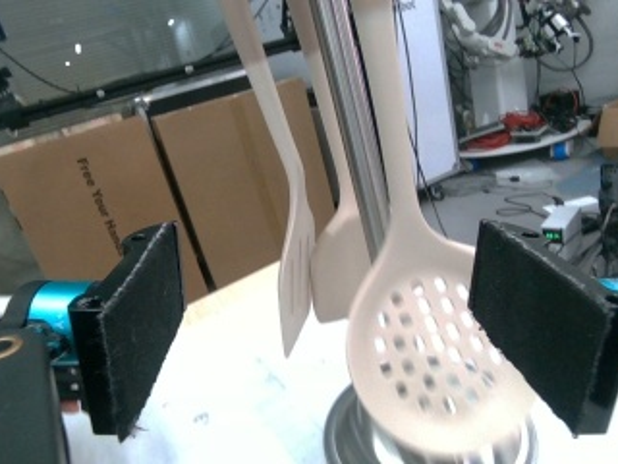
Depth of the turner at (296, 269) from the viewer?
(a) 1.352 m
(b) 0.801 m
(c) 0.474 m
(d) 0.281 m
(d) 0.281 m
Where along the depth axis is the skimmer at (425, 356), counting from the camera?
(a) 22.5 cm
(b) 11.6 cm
(a) 22.5 cm
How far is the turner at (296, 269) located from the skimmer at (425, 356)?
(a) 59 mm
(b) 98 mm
(b) 98 mm
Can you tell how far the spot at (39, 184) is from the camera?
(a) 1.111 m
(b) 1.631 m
(b) 1.631 m
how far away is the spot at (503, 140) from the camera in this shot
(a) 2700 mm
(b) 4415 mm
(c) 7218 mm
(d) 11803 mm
(a) 2700 mm
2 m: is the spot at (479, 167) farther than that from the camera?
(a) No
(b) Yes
(b) Yes
